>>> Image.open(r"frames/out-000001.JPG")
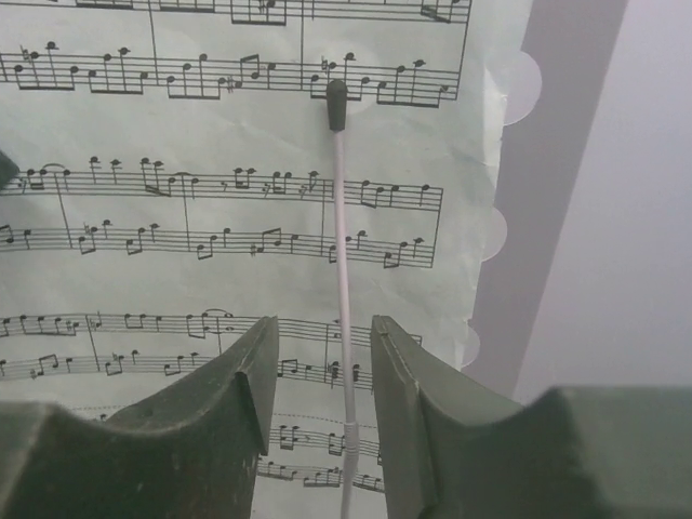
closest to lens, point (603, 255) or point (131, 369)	Point (131, 369)
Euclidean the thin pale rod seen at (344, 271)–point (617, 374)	0.515 metres
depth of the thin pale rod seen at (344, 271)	0.152 metres
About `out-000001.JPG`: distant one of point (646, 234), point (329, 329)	Point (646, 234)
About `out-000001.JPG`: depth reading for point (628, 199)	0.345 metres
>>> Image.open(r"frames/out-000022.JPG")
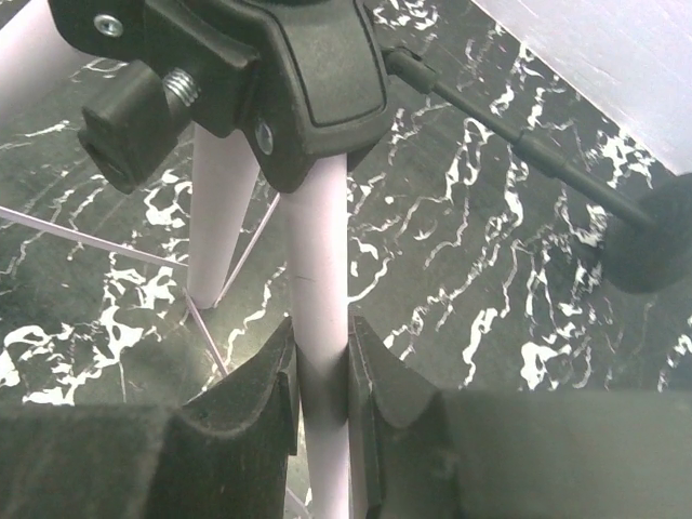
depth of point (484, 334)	0.371 metres
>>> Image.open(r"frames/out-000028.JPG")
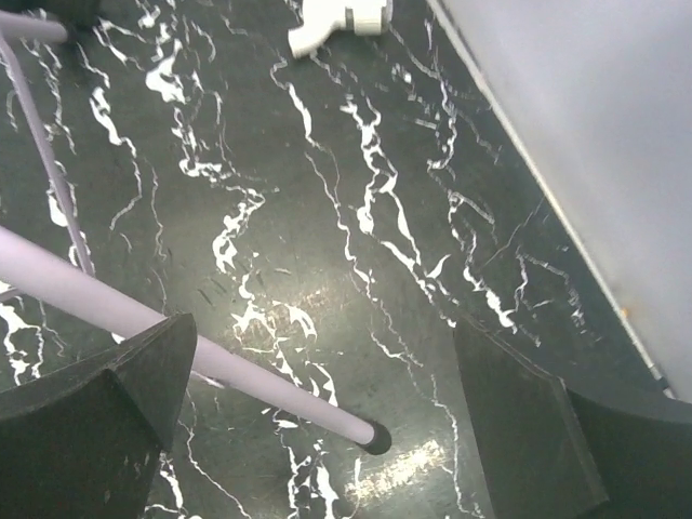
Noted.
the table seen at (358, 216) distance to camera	0.355 metres
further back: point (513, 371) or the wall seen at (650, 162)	The wall seen at (650, 162)
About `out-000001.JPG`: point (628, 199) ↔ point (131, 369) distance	0.345 metres
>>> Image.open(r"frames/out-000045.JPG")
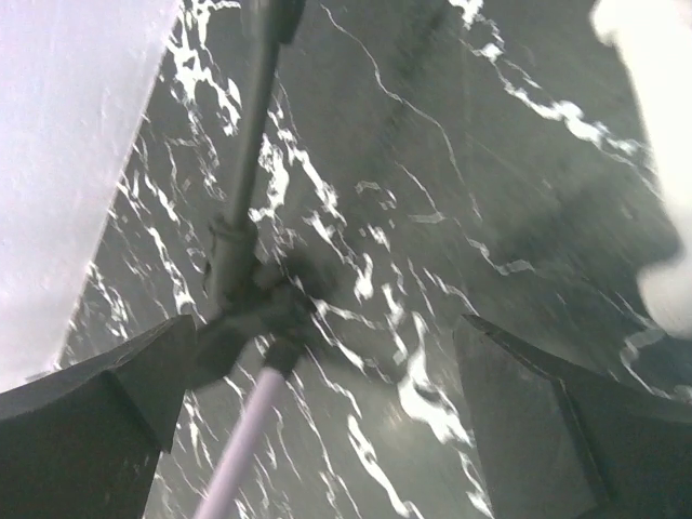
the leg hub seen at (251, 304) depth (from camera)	0.235 metres
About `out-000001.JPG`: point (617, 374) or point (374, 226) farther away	Point (617, 374)
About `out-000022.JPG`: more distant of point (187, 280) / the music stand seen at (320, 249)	Point (187, 280)
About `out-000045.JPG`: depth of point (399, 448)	0.227 metres
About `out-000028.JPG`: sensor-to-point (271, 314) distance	0.330 metres
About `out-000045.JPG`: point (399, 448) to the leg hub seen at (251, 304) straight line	0.101 metres
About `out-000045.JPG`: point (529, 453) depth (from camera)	0.096 metres
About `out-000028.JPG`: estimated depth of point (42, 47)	0.367 metres
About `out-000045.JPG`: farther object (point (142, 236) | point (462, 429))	Point (142, 236)
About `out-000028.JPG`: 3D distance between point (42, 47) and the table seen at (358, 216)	0.289 metres
